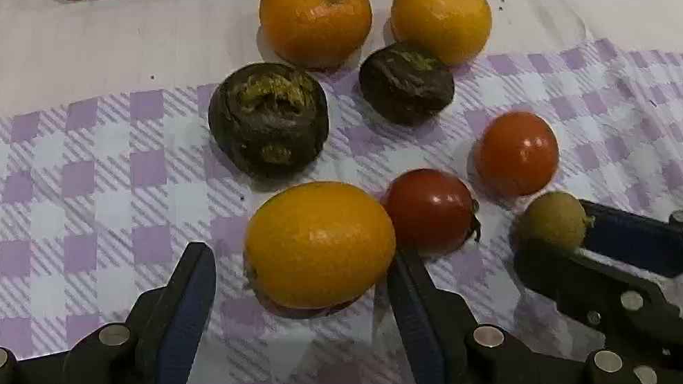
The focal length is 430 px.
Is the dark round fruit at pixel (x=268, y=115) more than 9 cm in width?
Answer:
no
